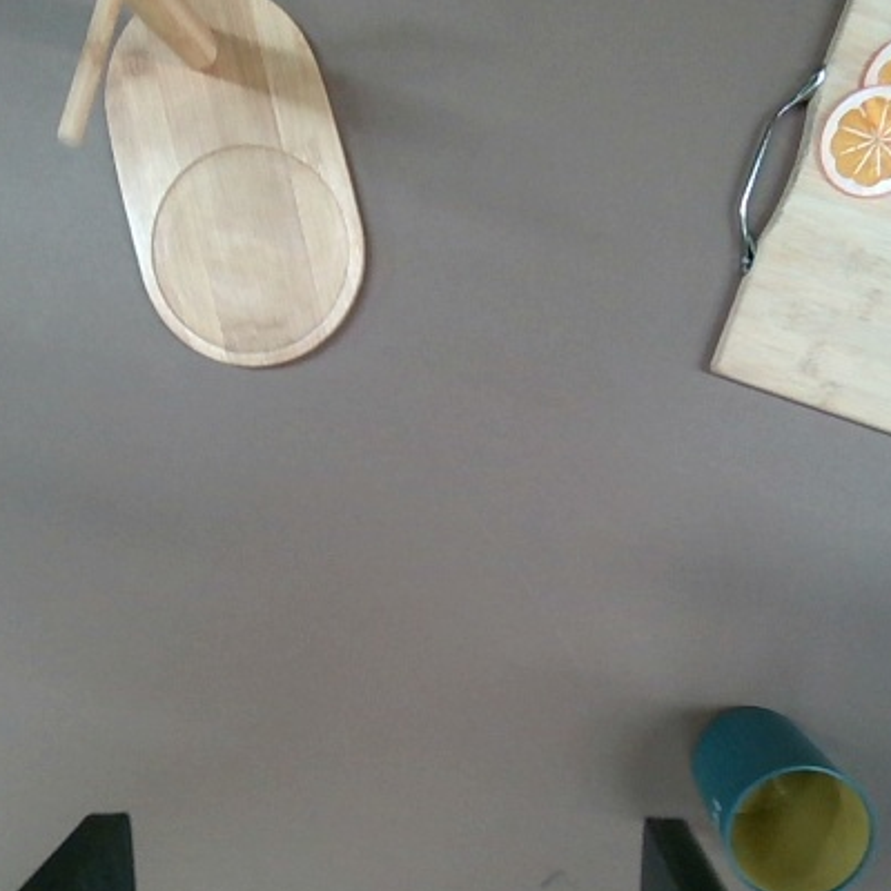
- Right or left: which way to slide the gripper toward the cup at column 794, row 818? Answer in a sentence.
- With the gripper as reference, the cup at column 794, row 818 sits to the right.
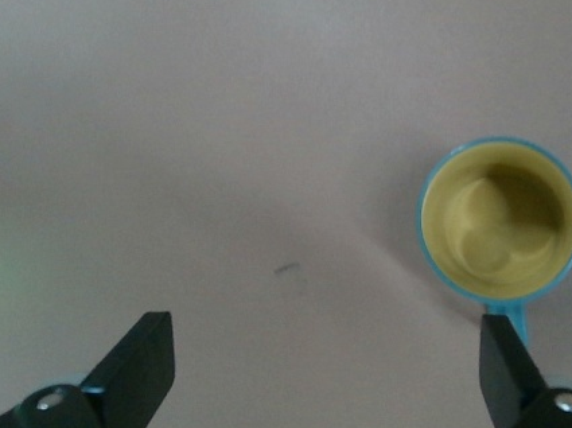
- Right or left: which way to slide the gripper toward the cup at column 499, row 202? Answer in a sentence.
- With the gripper as reference, the cup at column 499, row 202 sits to the right.
